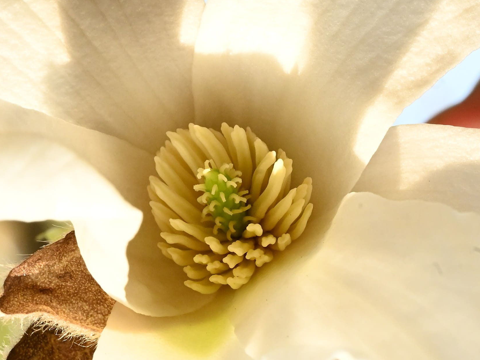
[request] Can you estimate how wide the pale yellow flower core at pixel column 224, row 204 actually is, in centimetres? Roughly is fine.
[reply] approximately 2 cm
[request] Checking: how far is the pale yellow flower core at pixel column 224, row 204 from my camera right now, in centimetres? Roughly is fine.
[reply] approximately 11 cm
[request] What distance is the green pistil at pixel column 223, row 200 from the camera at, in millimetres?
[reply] approximately 105 mm
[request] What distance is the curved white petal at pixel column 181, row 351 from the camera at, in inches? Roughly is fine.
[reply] approximately 4 in
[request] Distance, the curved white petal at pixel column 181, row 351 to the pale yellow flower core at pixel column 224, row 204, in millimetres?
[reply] approximately 19 mm
